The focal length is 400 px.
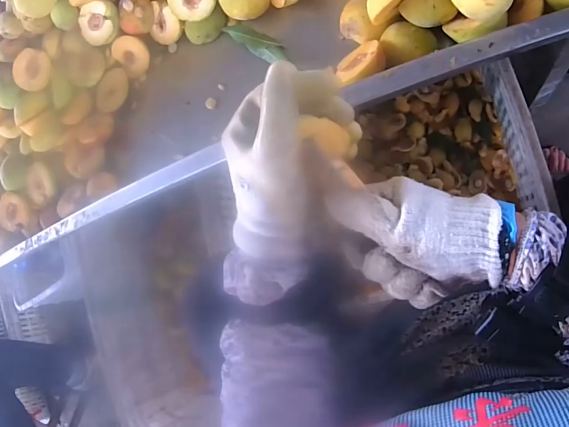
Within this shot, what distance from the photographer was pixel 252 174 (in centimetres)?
26.2

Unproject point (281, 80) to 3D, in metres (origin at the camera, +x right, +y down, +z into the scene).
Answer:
(-0.003, -0.084, 0.246)

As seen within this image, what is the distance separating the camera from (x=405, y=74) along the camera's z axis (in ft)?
0.969

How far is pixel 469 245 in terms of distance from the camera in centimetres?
23.0

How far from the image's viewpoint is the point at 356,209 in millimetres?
257

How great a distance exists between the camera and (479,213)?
0.234 m

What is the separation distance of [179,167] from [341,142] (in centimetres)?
18.9

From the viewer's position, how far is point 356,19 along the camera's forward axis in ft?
1.116

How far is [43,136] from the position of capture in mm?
476

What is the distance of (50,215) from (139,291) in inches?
10.43

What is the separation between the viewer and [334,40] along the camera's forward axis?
400 millimetres

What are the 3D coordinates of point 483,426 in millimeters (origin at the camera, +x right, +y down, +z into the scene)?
(115, 134, 199)

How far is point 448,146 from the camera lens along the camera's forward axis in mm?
585

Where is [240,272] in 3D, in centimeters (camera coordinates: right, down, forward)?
(-3.3, 4.4, 29.4)
